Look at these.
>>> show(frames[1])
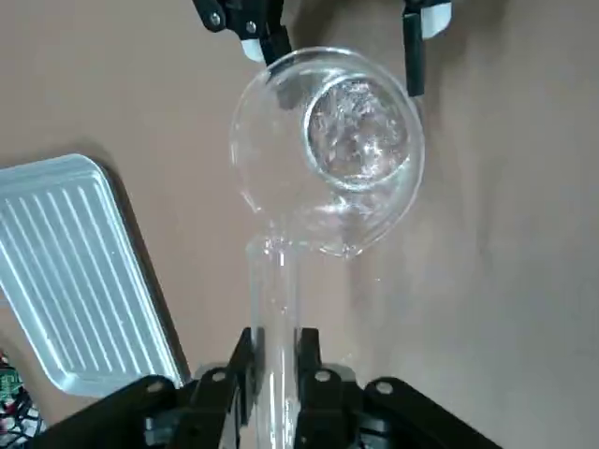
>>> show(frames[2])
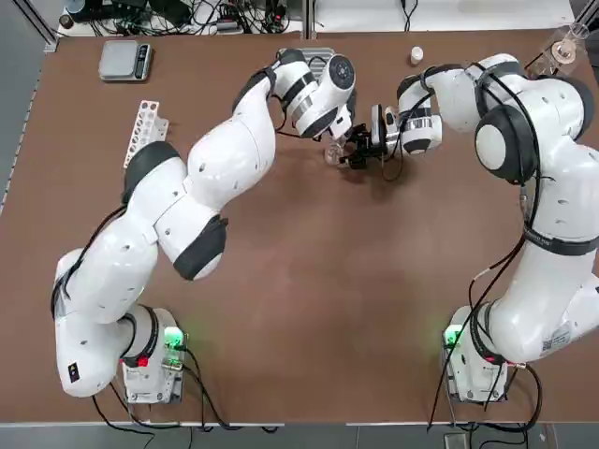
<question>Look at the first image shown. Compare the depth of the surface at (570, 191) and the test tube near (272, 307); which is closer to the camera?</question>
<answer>the test tube near (272, 307)</answer>
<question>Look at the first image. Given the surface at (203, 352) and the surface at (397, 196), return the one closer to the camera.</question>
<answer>the surface at (397, 196)</answer>
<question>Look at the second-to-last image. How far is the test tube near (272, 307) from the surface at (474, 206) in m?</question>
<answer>0.150 m</answer>
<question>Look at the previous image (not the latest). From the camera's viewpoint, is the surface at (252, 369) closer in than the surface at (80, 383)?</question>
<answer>yes</answer>
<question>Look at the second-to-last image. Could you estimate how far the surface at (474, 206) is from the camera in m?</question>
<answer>0.222 m</answer>
